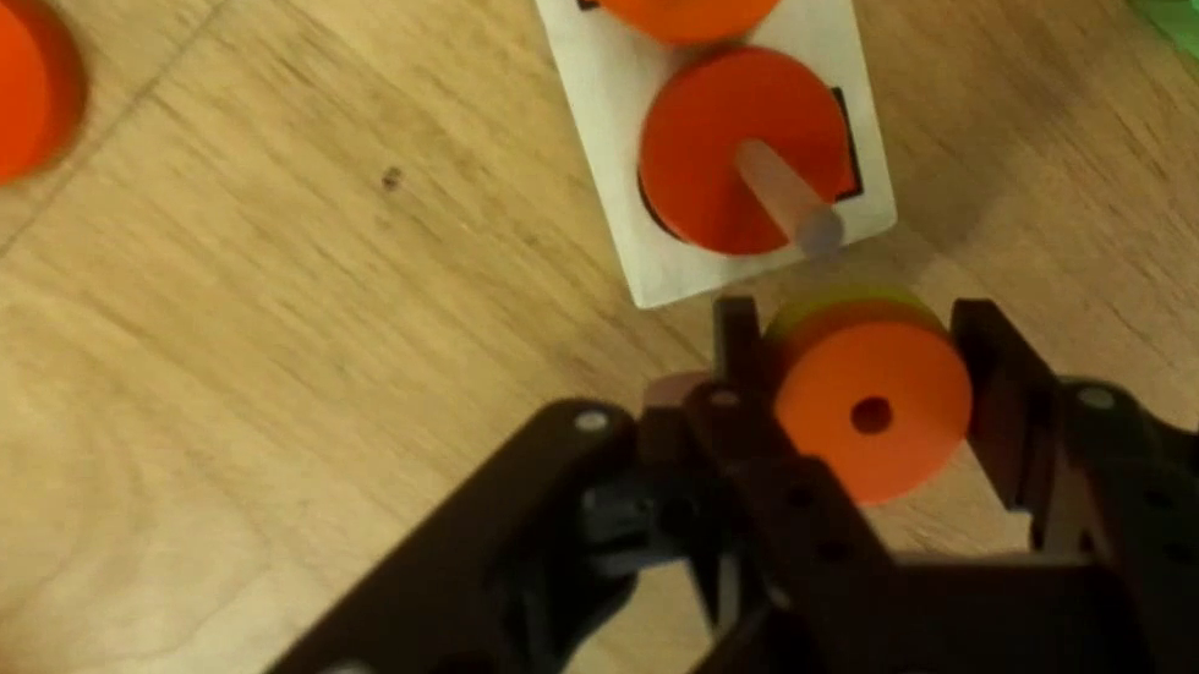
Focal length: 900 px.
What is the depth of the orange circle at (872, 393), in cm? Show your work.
True span ≈ 3.8 cm
Edge pixels: (816, 300), (925, 482)
Apparent span = √((925 - 816)² + (482 - 300)²) = 212 px
Depth = focal length × true span / apparent span = 900 × 3.8 / 212 = 16.1 cm
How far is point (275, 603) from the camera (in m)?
0.19
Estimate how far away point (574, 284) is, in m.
0.18
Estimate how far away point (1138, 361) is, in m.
0.20
